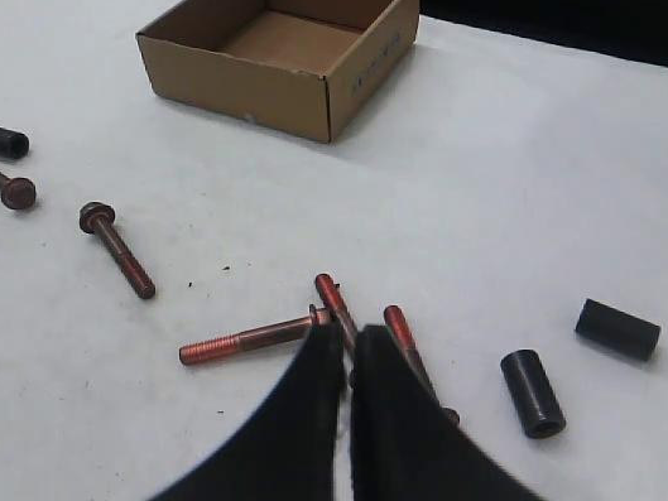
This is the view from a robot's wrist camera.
depth of the spot at (243,85)
16.2 inches.
What distance is the spot at (461,422) from the camera at?
11.0 inches.
Find the depth of the spot at (46,158).
16.4 inches.
